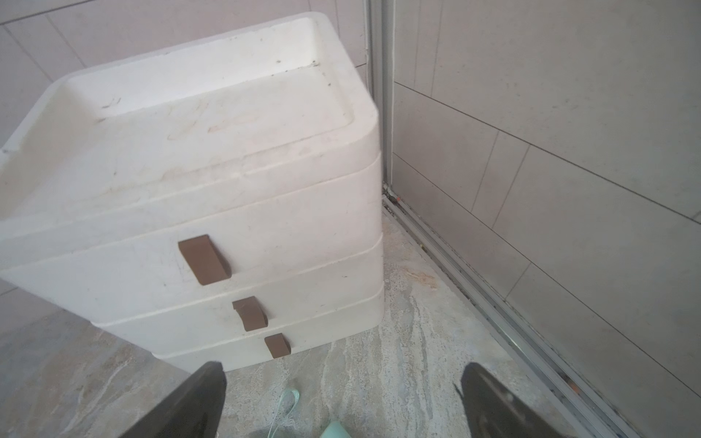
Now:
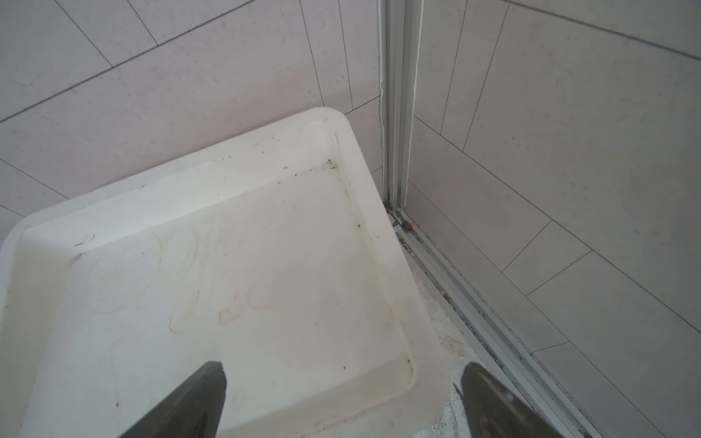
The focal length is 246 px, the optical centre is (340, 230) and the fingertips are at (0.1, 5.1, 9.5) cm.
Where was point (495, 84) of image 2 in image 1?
[446, 22]
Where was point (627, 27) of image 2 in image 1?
out of view
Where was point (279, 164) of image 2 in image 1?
[273, 57]
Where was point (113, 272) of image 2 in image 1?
[129, 122]
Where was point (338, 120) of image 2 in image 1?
[323, 21]
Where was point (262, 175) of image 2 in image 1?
[259, 65]
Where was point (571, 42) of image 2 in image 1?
out of view
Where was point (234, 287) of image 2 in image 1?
[224, 117]
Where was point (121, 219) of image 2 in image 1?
[144, 86]
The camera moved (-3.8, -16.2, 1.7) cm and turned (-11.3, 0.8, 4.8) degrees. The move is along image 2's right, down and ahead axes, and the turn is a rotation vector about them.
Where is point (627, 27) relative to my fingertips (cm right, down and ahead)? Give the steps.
Same point in image 1: out of view, so can't triangulate
Estimated depth ≈ 13.5 cm
Right of the camera ≈ 15.7 cm
Down from the camera ≈ -10.4 cm
Offset = (right, down, depth) − fingertips = (15.7, -10.4, 13.5) − (0.1, 5.1, 9.5) = (15.6, -15.5, 4.0) cm
Would the fingertips close on that exact spot? no
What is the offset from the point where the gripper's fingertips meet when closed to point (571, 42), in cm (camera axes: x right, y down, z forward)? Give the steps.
Same point in image 1: out of view, so can't triangulate
Estimated depth ≈ 15.8 cm
Right of the camera ≈ 14.9 cm
Down from the camera ≈ -11.3 cm
Offset = (right, down, depth) − fingertips = (14.9, -11.3, 15.8) − (0.1, 5.1, 9.5) = (14.8, -16.4, 6.3) cm
Would the fingertips close on that exact spot? no
